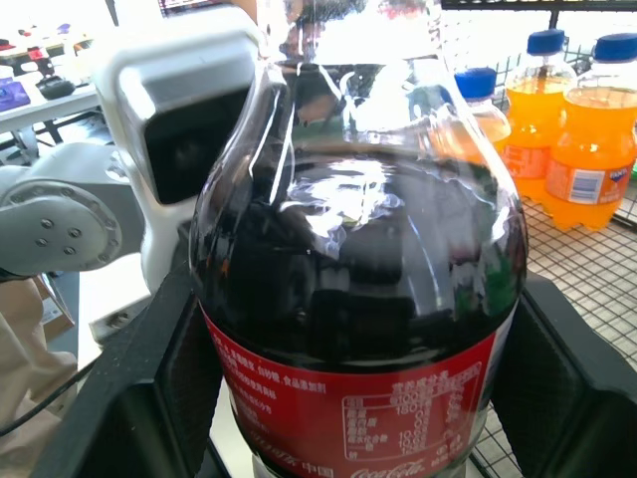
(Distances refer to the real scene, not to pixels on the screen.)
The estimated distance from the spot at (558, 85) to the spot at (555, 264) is 0.16 m.
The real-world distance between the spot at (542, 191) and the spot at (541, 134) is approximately 0.05 m.
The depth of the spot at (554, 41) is 0.34 m.
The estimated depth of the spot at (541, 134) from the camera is 0.36 m.
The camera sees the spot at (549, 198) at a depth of 0.37 m.
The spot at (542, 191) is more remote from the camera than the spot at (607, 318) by 0.08 m.
